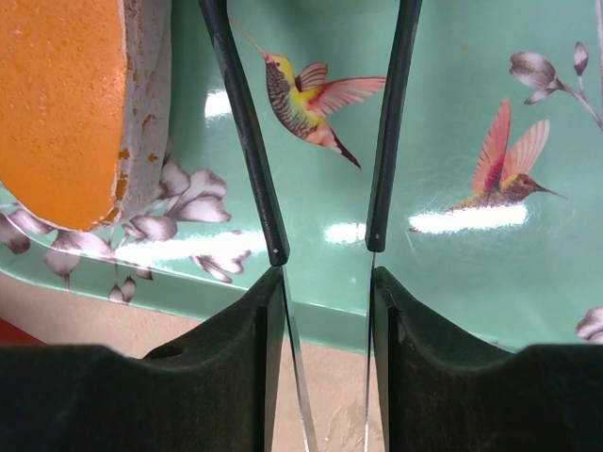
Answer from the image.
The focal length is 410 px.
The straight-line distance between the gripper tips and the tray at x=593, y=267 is 136 mm.
